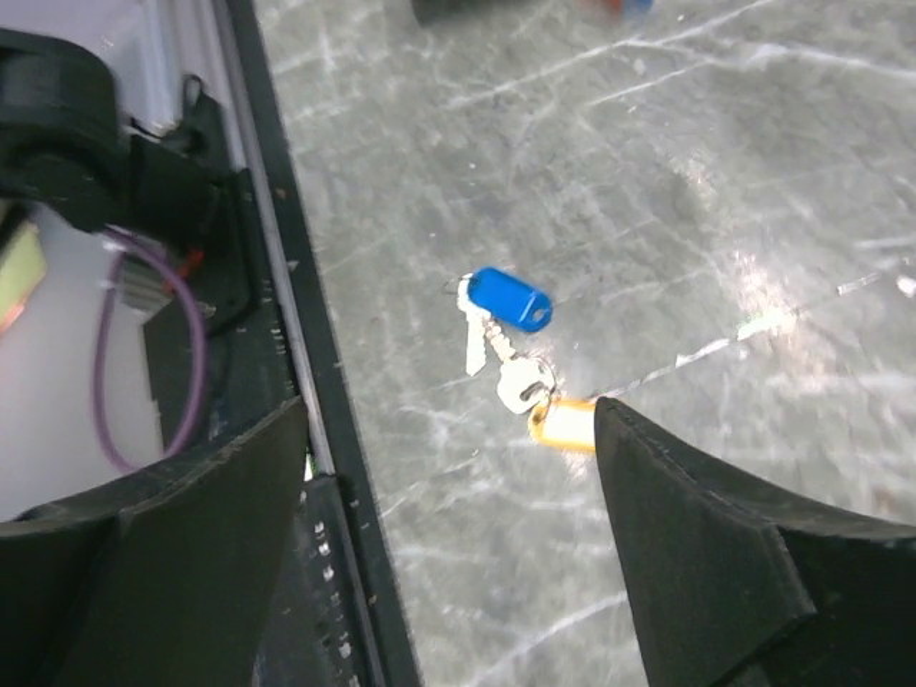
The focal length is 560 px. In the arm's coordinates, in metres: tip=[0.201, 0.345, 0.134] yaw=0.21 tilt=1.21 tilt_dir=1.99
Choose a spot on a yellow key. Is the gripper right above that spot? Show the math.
Yellow key: pixel (561, 422)
Where the gripper would land: (584, 448)
Gap right in the image ≈ -0.010 m
Gap up in the image ≈ 0.011 m
Image right, in the arm's axes = (cos(yaw), sin(yaw)) = (cos(0.21), sin(0.21)) = (0.978, 0.208)
Image up, in the arm's axes = (-sin(yaw), cos(yaw)) = (-0.208, 0.978)
Move = gap right × image right + gap up × image up = -0.010 × (0.978, 0.208) + 0.011 × (-0.208, 0.978) = (-0.012, 0.009) m
New position = tip + move = (0.201, 0.345) + (-0.012, 0.009) = (0.189, 0.354) m
Length of the move = √((-0.012)² + 0.009²) = 0.015 m
Lined up (within 0.02 m)? 0.015 < 0.02, so yes
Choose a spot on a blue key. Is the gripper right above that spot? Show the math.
Blue key: pixel (517, 304)
Where the gripper would land: (584, 448)
Gap right in the image ≈ -0.028 m
Gap up in the image ≈ 0.070 m
Image right, in the arm's axes = (cos(yaw), sin(yaw)) = (cos(0.21), sin(0.21)) = (0.978, 0.208)
Image up, in the arm's axes = (-sin(yaw), cos(yaw)) = (-0.208, 0.978)
Move = gap right × image right + gap up × image up = -0.028 × (0.978, 0.208) + 0.070 × (-0.208, 0.978) = (-0.042, 0.063) m
New position = tip + move = (0.201, 0.345) + (-0.042, 0.063) = (0.159, 0.408) m
Length of the move = √((-0.042)² + 0.063²) = 0.076 m
Lined up (within 0.02 m)? 0.076 ≥ 0.02, so no
